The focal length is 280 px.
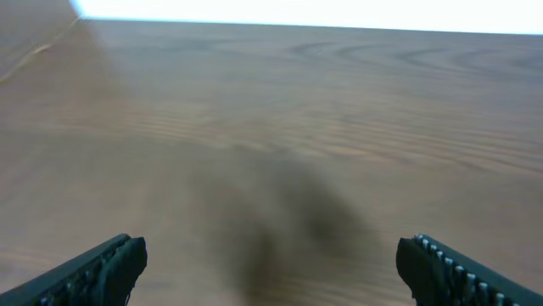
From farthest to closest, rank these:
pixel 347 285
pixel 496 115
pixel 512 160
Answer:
pixel 496 115 → pixel 512 160 → pixel 347 285

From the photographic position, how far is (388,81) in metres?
0.459

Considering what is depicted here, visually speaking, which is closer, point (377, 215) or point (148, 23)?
point (377, 215)

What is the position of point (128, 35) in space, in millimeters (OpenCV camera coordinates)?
(-311, -253, 586)

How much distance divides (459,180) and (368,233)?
0.464 feet

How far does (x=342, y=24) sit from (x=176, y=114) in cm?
38.6

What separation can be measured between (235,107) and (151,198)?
18.2 centimetres

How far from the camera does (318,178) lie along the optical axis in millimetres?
346

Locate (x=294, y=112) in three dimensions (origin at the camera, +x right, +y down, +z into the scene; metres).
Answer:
(0.032, -0.062, 0.420)

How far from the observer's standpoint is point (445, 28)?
0.547 meters

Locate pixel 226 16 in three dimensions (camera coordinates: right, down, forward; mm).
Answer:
(-101, -296, 593)

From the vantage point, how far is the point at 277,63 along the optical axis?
0.500 meters

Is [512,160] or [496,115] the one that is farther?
[496,115]

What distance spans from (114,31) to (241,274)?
23.29 inches

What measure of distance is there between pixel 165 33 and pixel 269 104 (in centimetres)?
32.3

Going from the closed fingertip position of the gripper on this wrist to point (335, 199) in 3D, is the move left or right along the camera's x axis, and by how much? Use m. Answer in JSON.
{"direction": "right", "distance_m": 0.075}

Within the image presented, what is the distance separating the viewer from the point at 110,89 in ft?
1.550

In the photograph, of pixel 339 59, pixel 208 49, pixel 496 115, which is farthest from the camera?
pixel 208 49

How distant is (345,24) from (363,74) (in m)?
0.164

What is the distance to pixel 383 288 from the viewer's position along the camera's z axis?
0.267 metres

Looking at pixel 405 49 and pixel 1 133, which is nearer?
pixel 1 133

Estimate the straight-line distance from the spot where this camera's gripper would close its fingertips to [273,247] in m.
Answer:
0.211

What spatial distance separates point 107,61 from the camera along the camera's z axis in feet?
1.729

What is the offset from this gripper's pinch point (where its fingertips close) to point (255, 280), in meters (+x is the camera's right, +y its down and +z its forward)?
(-0.017, 0.093, 0.181)

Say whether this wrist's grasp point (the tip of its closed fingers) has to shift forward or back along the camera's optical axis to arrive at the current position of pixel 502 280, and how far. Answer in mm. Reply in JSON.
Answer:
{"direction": "back", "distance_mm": 30}

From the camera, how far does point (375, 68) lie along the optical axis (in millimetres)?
481

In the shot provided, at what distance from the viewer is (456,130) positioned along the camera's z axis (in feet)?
1.271
